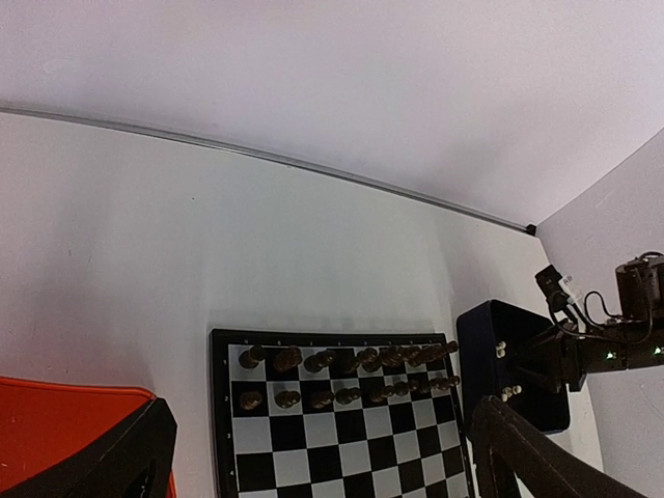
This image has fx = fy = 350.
Depth reading at the point at (498, 438)? Use a full sentence.
=> Relative to the camera, the point at (498, 438) sits at a depth of 7.5 cm.
Depth reading at the point at (125, 476)? Use a full sentence.
=> Relative to the camera, the point at (125, 476) sits at a depth of 6.4 cm.
Depth reading at the point at (387, 197)? Use a full sentence.
=> Relative to the camera, the point at (387, 197) sits at a depth of 52.7 cm.
Depth reading at the point at (381, 369)? Use a full sentence.
=> Relative to the camera, the point at (381, 369) sits at a depth of 34.9 cm.
Depth reading at the point at (133, 440)? Use a full sentence.
=> Relative to the camera, the point at (133, 440) sits at a depth of 7.1 cm.
Depth reading at the point at (44, 194)? Use a full sentence.
=> Relative to the camera, the point at (44, 194) sits at a depth of 28.6 cm.
